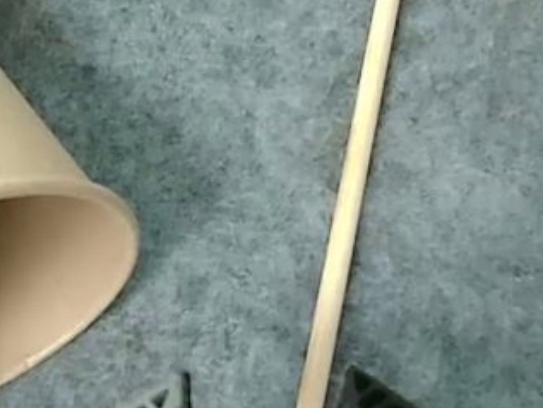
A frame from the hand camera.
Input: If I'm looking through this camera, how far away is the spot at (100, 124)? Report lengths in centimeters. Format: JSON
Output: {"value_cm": 16.2}
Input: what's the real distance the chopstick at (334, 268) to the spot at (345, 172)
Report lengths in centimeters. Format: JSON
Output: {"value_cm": 1.9}
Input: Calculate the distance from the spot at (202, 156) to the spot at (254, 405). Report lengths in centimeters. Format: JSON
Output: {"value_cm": 5.1}
